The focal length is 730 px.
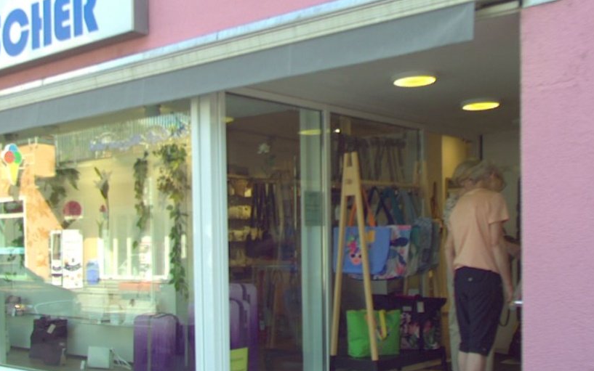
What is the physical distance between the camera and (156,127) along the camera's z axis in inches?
251

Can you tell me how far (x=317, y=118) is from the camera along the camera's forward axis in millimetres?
6465

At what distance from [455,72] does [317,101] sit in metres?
1.01

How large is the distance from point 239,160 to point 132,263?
2003 millimetres

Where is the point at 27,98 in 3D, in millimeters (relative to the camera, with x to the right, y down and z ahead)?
(-2087, -660, 5487)

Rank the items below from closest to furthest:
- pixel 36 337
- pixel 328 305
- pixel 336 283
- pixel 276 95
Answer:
pixel 276 95, pixel 336 283, pixel 328 305, pixel 36 337

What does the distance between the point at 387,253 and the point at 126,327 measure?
2.46m

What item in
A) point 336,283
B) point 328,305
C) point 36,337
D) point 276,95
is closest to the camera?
point 276,95

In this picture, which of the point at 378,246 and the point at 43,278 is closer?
the point at 378,246

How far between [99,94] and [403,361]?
2.97 meters

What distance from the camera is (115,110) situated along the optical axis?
5.22m

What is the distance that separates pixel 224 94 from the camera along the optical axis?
15.5 feet

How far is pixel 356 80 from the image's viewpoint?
5205mm

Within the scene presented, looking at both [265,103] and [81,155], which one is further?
[81,155]

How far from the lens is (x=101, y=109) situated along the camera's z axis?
5.00 meters

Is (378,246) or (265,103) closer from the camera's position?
(378,246)

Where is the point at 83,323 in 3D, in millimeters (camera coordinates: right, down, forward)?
(-2023, 1263, 6596)

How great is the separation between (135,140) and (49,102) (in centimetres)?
126

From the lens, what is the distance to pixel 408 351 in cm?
561

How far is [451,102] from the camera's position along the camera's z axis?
6.04 m

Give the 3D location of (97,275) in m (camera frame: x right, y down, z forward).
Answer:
(-1.86, 0.81, 6.54)

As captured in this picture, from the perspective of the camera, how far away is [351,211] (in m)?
6.05

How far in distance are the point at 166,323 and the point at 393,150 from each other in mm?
3693
